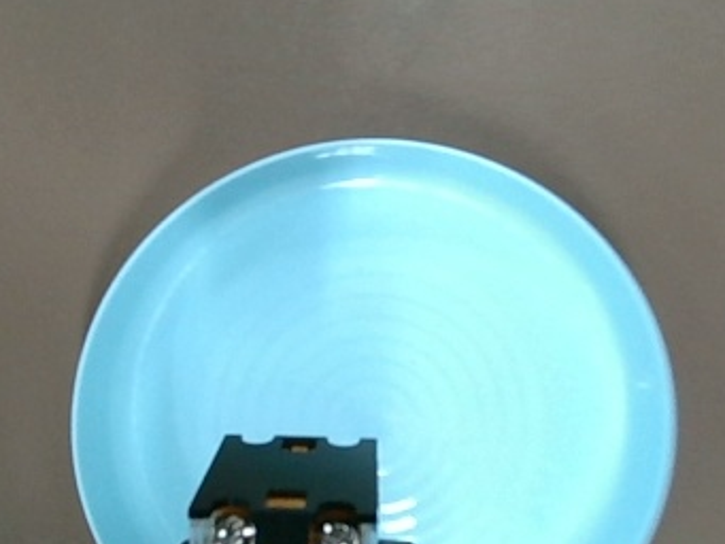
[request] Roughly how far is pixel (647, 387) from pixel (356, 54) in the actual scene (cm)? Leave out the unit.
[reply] 13.8
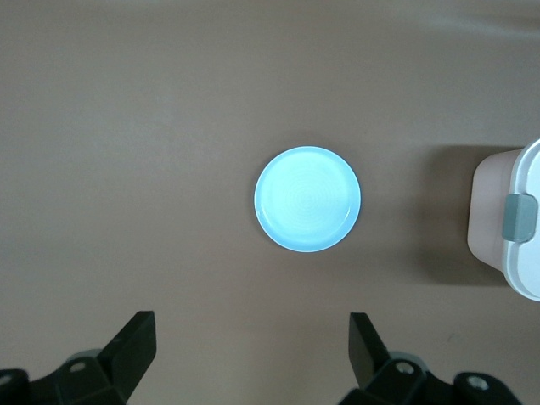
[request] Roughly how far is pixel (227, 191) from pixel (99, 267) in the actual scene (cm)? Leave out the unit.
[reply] 27.8
